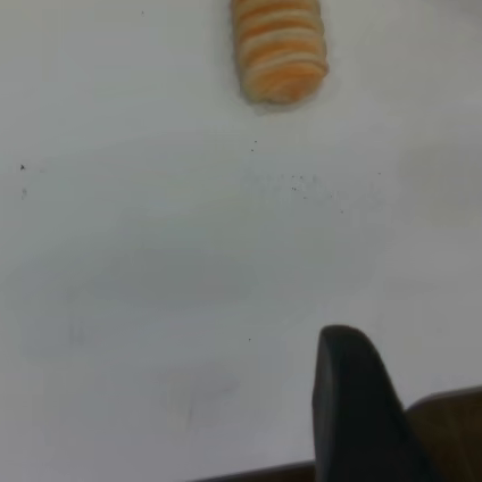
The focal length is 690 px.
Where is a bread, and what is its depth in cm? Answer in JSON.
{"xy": [276, 21], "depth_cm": 49.8}
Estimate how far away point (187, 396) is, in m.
0.424
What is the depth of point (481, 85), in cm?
50.9
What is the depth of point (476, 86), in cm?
50.9
